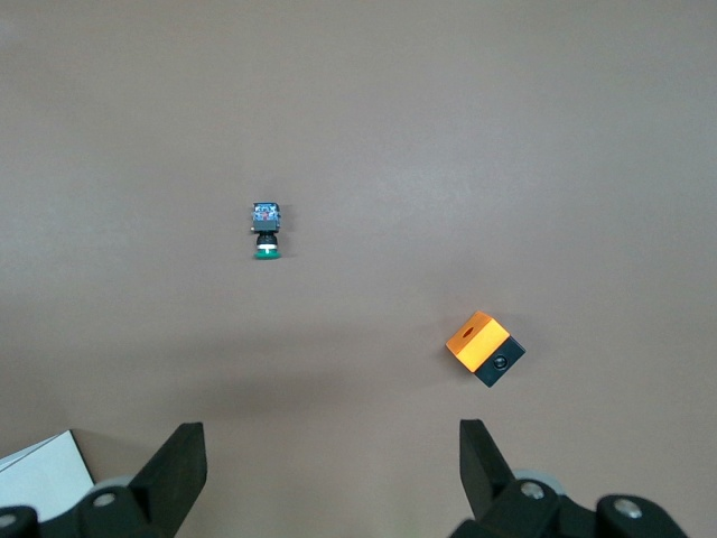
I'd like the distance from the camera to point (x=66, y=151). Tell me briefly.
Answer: Estimated at 63.6 cm.
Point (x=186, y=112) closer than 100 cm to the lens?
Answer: yep
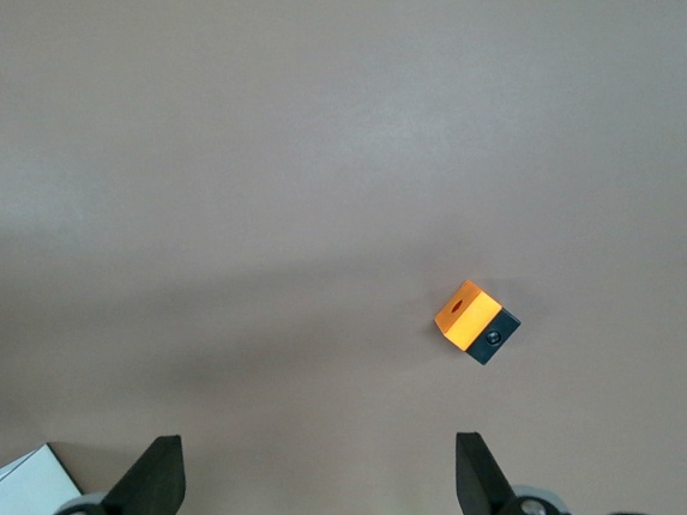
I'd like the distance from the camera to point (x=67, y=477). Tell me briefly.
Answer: Estimated at 66.3 cm.
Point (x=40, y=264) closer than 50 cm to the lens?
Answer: nope
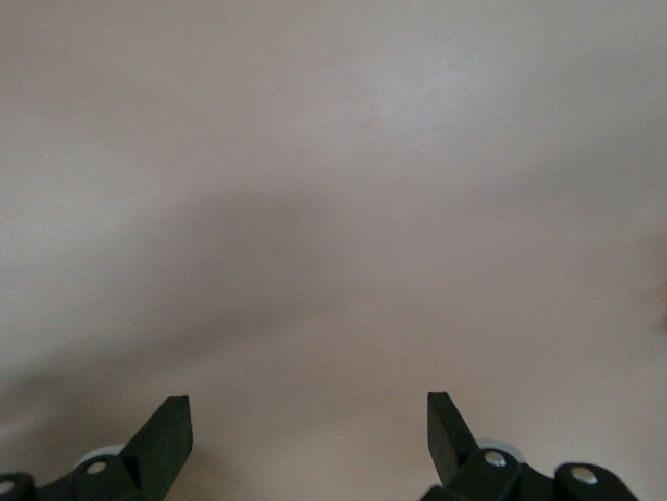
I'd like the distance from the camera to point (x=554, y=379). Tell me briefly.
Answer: Estimated at 47.7 cm.
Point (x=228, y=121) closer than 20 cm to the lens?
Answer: nope
